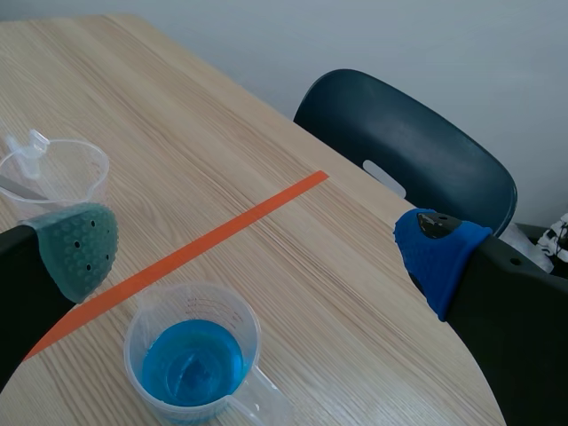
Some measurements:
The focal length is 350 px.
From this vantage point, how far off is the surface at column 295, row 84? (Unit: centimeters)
118.2

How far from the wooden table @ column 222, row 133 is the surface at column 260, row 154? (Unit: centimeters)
7.6

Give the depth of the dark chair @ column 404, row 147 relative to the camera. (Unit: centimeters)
62.3

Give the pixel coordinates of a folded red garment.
not found

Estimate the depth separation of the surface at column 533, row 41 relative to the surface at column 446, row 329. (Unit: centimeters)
65.3

